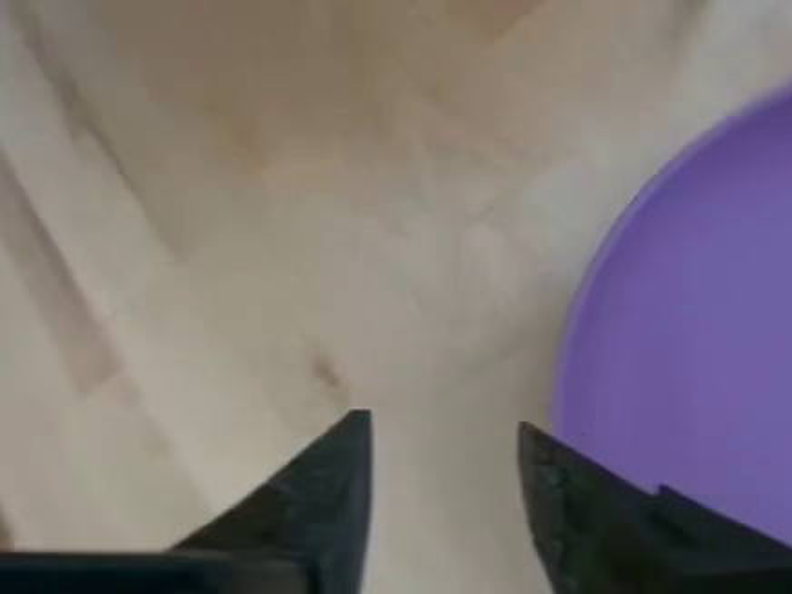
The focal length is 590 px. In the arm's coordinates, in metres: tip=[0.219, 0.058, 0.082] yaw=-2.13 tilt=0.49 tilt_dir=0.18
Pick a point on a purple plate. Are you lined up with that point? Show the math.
Purple plate: at (787, 327)
Going straight down, the gripper lands at: (503, 386)
Error right in the image ≈ 0.080 m
Error up in the image ≈ 0.018 m
Image right, in the arm's axes = (cos(yaw), sin(yaw)) = (cos(-2.13), sin(-2.13)) = (-0.531, -0.848)
Image up, in the arm's axes = (-sin(yaw), cos(yaw)) = (0.848, -0.531)
Move = error right · image right + error up · image up = 0.080 · (-0.531, -0.848) + 0.018 · (0.848, -0.531) = (-0.027, -0.077) m
Goal = tip + move = (0.219, 0.058) + (-0.027, -0.077) = (0.192, -0.019) m
Distance to move = √((-0.027)² + (-0.077)²) = 0.082 m
Lined up (within 0.02 m)? 0.082 ≥ 0.02, so no
